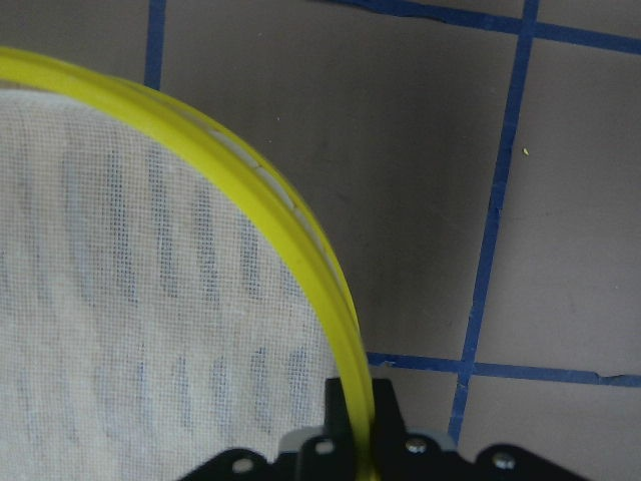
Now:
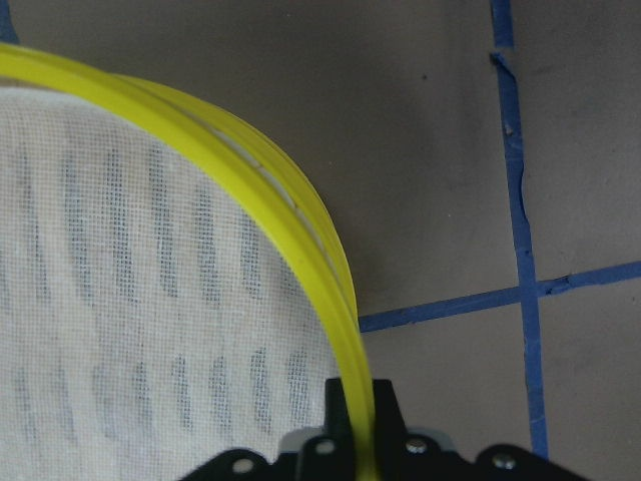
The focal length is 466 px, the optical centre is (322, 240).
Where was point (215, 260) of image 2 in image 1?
moved
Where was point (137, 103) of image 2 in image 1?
moved
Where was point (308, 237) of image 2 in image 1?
moved
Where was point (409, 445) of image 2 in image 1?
on the gripper
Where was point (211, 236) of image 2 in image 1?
moved
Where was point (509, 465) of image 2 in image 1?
on the gripper
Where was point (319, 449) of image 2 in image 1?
on the gripper
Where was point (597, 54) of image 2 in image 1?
hidden
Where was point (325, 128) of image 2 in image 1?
out of view
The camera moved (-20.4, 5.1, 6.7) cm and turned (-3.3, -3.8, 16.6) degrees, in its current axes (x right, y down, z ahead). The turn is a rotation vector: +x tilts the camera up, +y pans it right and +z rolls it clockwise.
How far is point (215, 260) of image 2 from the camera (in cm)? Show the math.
In image 1: it moved, so can't triangulate
Depth ≈ 15.8 cm
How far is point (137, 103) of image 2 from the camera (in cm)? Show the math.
In image 1: it moved, so can't triangulate
Depth ≈ 11.3 cm
